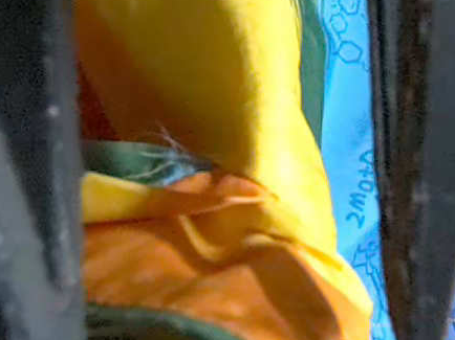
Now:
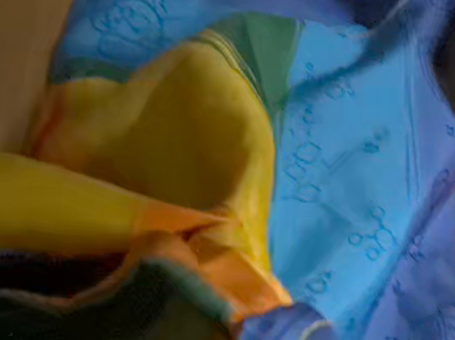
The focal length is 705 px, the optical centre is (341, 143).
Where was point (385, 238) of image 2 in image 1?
hidden
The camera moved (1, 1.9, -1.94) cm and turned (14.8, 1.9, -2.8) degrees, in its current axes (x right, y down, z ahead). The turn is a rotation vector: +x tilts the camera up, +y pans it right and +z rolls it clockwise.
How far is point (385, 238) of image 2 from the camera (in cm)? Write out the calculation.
Same point in image 1: hidden, so can't triangulate
Depth ≈ 25.9 cm
